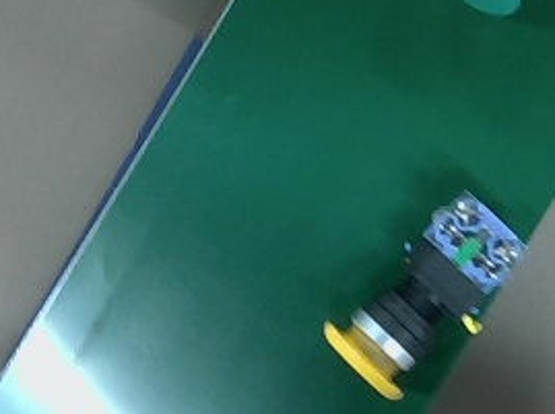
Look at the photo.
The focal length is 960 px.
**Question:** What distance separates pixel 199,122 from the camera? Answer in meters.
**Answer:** 0.366 meters

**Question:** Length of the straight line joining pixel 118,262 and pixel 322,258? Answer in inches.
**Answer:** 3.0 inches

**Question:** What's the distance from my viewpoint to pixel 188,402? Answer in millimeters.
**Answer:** 370 millimeters

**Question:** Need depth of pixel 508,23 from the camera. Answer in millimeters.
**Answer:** 364 millimeters

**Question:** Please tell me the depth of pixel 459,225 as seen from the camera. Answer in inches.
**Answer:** 14.1 inches

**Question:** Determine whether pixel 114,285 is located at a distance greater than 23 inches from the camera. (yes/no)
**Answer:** No

